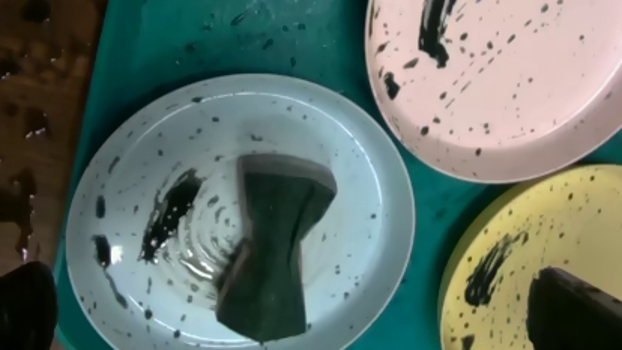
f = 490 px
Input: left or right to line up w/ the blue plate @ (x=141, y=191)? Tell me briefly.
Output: Left, as far as I can tell.
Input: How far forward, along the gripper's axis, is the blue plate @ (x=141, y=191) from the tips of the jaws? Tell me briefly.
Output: Looks like 14.5 centimeters.
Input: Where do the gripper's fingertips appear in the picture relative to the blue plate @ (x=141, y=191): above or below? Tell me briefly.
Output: The gripper's fingertips appear below the blue plate @ (x=141, y=191) in the picture.
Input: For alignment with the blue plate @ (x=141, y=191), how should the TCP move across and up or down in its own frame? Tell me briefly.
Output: You'd move 8.0 centimeters left and 7.8 centimeters down.
